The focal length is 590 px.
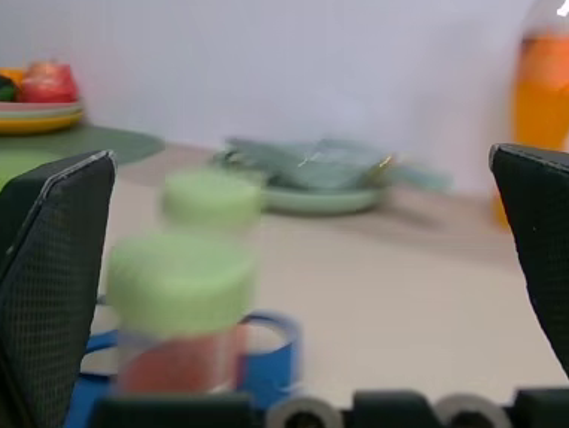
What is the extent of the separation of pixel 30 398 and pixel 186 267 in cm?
7.7

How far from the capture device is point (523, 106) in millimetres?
547

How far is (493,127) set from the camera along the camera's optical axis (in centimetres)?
65.9

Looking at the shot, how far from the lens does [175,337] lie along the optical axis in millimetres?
147

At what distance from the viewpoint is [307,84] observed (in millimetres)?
745

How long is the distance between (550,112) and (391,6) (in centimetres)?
23.4

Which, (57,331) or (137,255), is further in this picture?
(137,255)

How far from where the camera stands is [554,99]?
0.532 meters

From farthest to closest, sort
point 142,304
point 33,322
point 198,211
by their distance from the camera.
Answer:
point 198,211
point 142,304
point 33,322

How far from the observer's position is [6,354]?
0.208ft

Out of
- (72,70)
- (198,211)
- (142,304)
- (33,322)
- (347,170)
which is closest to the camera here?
(33,322)

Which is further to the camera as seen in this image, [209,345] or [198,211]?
[198,211]

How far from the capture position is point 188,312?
0.470 feet

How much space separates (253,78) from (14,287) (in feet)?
2.393

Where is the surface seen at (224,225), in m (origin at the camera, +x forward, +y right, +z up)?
(0.210, -0.021, -0.004)

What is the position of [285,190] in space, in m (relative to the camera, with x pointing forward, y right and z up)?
(0.582, 0.001, 0.024)

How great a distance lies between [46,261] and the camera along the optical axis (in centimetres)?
7.3

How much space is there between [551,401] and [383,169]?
1.785 ft

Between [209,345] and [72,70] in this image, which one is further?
[72,70]

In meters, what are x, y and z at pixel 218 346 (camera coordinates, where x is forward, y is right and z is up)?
(0.153, -0.017, -0.034)

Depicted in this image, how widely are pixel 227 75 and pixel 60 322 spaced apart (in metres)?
0.737

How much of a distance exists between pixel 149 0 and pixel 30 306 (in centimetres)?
80.1

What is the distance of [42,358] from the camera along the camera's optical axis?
2.80 inches
